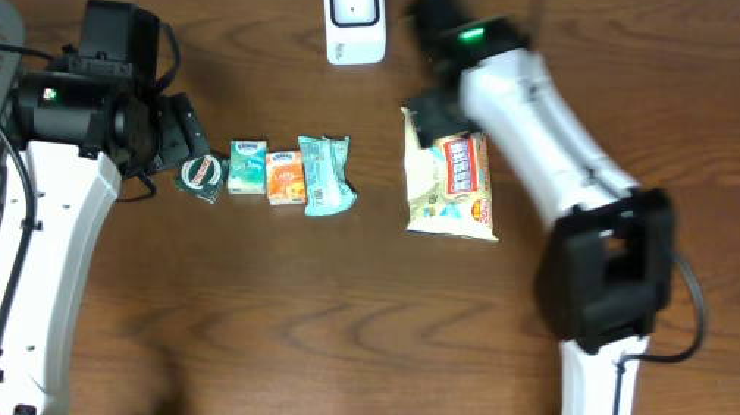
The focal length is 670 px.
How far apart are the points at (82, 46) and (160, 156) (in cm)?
14.8
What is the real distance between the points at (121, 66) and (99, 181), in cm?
11.2
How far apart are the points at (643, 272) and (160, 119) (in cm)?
45.2
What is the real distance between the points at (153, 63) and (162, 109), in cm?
9.2
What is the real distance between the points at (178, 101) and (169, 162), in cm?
6.9
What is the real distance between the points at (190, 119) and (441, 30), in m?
0.27
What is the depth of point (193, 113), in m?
0.67
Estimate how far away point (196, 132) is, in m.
0.67
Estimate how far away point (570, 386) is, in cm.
63.1
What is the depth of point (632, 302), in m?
0.54
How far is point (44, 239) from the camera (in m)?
0.43
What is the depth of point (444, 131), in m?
0.81
